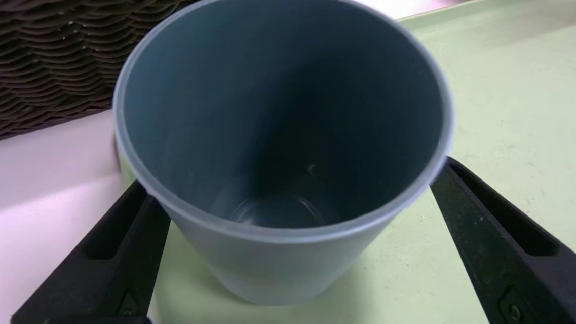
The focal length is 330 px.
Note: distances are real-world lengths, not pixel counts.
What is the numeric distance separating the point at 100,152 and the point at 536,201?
24.7 centimetres

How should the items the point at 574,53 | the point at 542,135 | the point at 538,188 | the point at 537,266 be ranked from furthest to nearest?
the point at 574,53 → the point at 542,135 → the point at 538,188 → the point at 537,266

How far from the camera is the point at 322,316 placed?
0.144 m

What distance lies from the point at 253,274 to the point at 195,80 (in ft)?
0.196

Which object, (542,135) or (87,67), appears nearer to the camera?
(87,67)

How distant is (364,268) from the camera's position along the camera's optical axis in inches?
6.16

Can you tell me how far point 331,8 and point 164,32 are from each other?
0.046 meters

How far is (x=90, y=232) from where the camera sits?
8.0cm

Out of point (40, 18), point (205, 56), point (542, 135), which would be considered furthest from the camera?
point (542, 135)

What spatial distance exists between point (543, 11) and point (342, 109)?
0.266m

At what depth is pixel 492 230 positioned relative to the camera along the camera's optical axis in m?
0.086

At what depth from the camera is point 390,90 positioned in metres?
0.094

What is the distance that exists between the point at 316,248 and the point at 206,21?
0.223 ft

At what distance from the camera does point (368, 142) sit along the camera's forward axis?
11.4cm

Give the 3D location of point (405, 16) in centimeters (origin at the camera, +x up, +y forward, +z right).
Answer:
(11.8, 26.9, 9.5)

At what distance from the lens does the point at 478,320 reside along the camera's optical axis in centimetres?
14.7

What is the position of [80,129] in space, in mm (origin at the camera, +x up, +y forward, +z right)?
(20, 193, -126)

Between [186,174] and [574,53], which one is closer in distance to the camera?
[186,174]

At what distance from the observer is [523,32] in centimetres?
25.9

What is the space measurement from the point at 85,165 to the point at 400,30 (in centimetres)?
17.7

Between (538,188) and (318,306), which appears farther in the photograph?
(538,188)

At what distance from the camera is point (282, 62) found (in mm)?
111

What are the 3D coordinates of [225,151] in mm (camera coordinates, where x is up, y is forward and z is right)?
(4, 132, -25)
